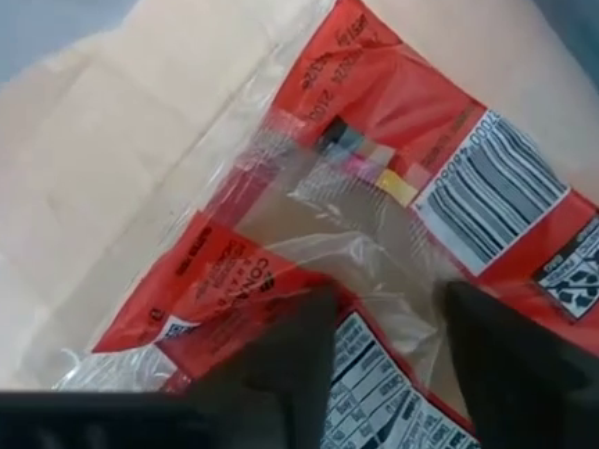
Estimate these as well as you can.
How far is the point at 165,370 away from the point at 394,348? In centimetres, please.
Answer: 5.2
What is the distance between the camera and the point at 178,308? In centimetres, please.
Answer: 10.3
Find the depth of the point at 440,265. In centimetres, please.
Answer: 9.8
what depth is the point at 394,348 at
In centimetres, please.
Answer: 10.1
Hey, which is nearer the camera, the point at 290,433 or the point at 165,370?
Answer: point at 290,433
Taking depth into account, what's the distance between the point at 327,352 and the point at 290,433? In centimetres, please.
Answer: 2.6
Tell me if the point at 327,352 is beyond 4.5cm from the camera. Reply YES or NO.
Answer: YES
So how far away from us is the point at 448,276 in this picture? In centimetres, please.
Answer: 9.8
